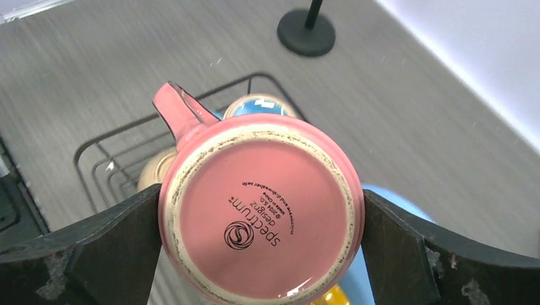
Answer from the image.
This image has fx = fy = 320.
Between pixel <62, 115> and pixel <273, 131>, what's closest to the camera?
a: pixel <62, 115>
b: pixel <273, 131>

b

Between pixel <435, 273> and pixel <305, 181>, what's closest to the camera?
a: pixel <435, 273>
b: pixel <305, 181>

a

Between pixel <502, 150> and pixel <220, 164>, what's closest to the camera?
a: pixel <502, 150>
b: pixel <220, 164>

b

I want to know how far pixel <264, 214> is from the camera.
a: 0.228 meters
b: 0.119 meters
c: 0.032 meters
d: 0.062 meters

b

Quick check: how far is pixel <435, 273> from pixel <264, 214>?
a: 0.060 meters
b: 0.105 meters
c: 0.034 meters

a

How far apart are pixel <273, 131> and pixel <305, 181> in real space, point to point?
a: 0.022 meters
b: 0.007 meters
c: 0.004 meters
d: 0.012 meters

a

